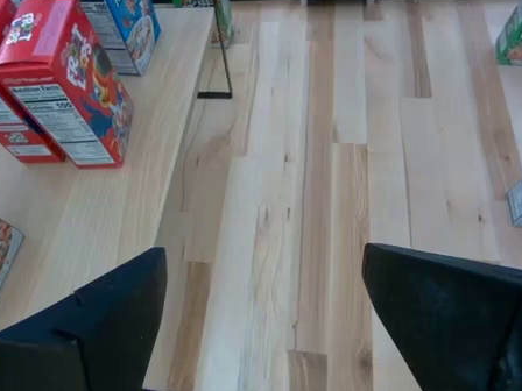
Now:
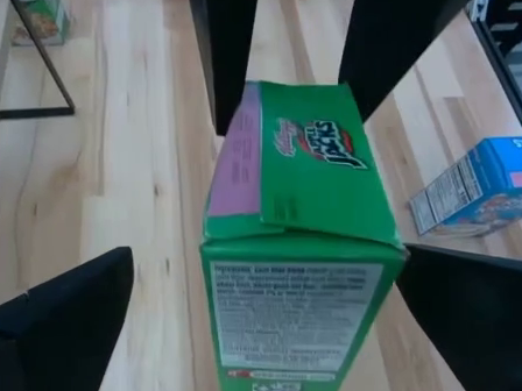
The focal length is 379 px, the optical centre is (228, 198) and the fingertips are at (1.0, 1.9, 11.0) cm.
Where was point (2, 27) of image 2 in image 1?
[209, 28]
